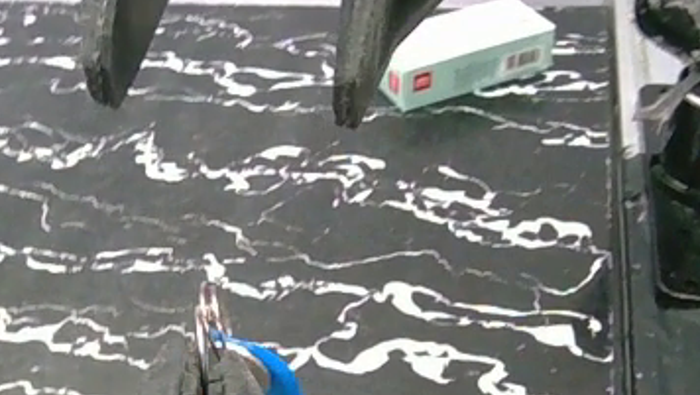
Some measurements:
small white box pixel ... (466,54)
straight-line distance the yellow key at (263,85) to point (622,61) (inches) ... not visible
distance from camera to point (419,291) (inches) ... 17.3
